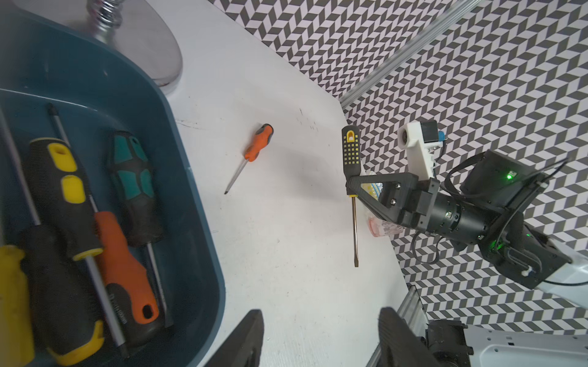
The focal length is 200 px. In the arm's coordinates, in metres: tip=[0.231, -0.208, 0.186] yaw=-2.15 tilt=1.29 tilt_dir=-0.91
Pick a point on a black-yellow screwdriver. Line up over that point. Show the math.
Black-yellow screwdriver: pixel (351, 149)
Where the gripper would land: (192, 334)
Error right in the picture ≈ 0.104 m
Error up in the picture ≈ 0.212 m
Picture right, in the arm's axes = (cos(yaw), sin(yaw)) = (cos(-2.15), sin(-2.15)) = (-0.547, -0.837)
Picture up, in the arm's axes = (-sin(yaw), cos(yaw)) = (0.837, -0.547)
Move = error right × picture right + error up × picture up = 0.104 × (-0.547, -0.837) + 0.212 × (0.837, -0.547) = (0.121, -0.203) m
Target = tip + move = (0.231, -0.208) + (0.121, -0.203) = (0.352, -0.411) m
Length of the move = √(0.121² + (-0.203)²) = 0.236 m
Lined up before moving (within 0.02 m)? 0.236 ≥ 0.02, so no
